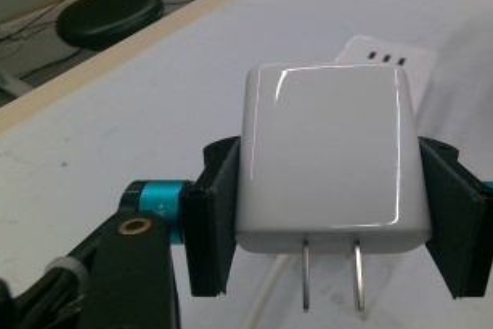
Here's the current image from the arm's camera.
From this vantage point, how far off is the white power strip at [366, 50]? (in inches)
13.2
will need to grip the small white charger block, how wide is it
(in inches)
1.9
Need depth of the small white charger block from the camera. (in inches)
3.6
